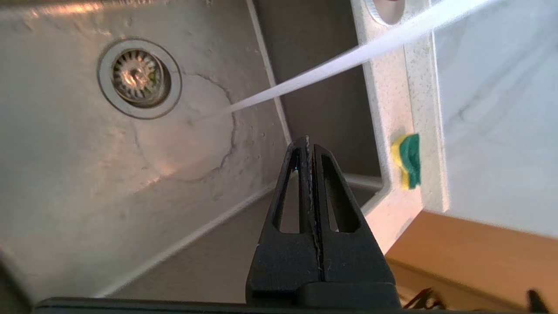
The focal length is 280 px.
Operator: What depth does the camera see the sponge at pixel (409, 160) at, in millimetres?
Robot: About 488 mm from the camera.
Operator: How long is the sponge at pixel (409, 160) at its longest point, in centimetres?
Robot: Around 9.9 cm long.
